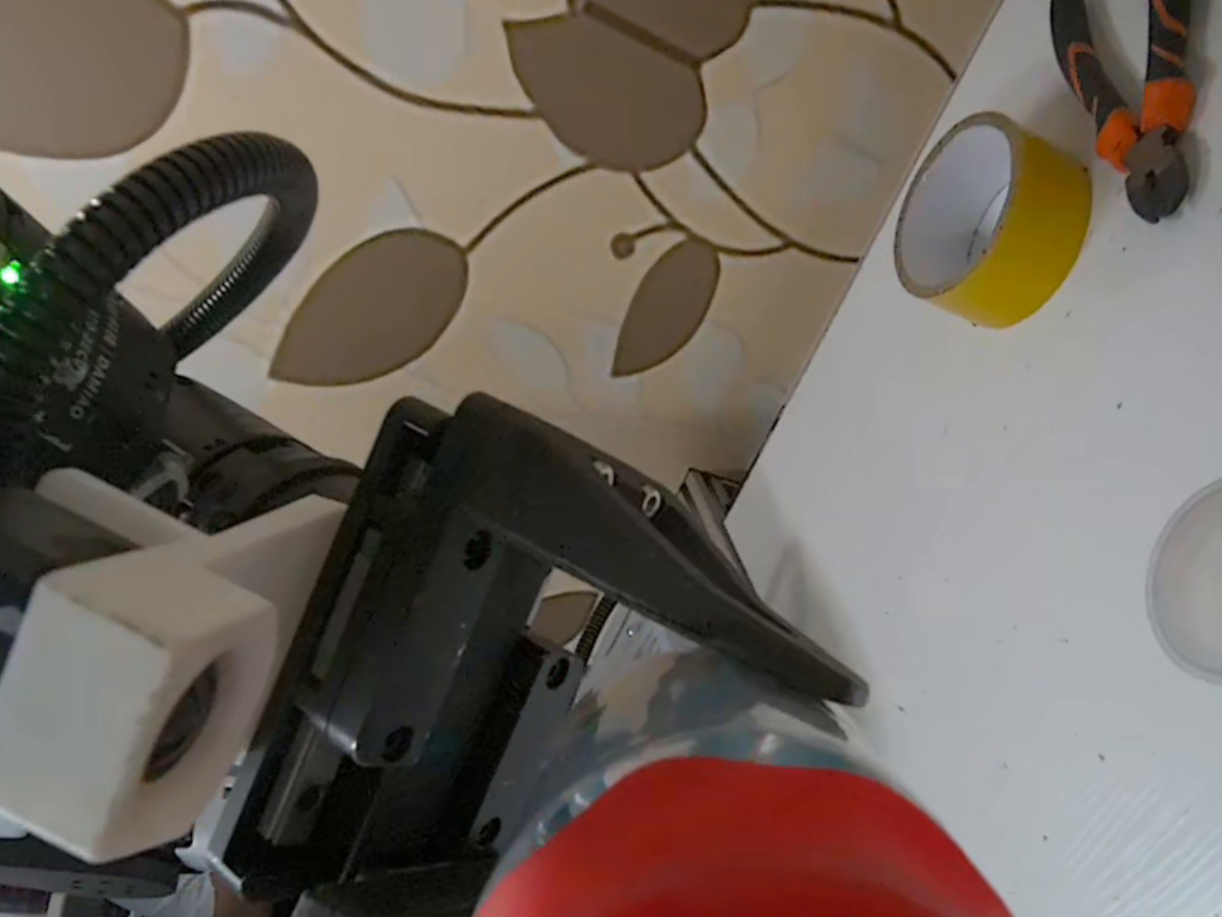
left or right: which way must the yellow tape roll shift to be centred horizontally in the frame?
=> Left.
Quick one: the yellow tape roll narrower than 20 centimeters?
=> Yes.
